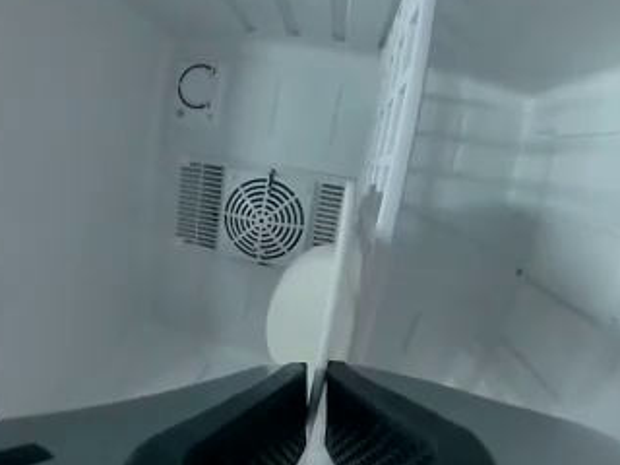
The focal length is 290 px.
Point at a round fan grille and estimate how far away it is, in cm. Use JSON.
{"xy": [264, 217], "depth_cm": 28.4}
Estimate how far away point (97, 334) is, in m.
0.24
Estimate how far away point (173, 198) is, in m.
0.30
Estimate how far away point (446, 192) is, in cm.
27.2
